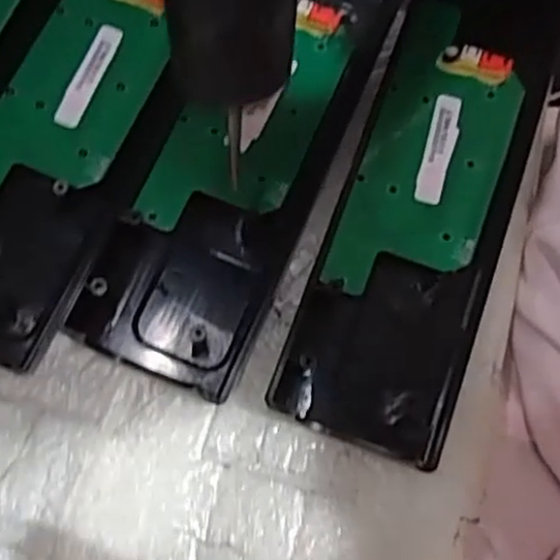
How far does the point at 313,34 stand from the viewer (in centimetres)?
30.8

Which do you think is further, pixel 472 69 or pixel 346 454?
pixel 472 69

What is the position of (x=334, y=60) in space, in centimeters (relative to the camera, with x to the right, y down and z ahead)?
(2.3, -9.4, 30.7)

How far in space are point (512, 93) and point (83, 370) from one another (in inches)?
8.32

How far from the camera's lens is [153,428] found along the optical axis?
0.264m

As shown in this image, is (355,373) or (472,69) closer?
(355,373)

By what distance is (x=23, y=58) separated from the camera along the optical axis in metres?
0.291

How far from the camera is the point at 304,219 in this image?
0.295m

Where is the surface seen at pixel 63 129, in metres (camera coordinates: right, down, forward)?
(-0.089, -0.062, 0.283)

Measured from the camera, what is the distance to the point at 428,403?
27.6 cm

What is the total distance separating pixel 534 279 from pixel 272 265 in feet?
0.351

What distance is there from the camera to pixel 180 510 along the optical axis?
0.258 metres

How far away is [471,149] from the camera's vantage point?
30.0 cm

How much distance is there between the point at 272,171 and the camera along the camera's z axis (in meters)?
0.288

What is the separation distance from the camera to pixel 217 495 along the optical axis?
0.262 metres

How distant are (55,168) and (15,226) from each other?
2.9 cm

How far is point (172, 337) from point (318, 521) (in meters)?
0.089

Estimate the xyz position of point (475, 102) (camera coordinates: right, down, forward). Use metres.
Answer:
(0.082, -0.075, 0.307)

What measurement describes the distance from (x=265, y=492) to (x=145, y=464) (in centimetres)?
4.7

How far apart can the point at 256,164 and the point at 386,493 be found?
0.458 ft
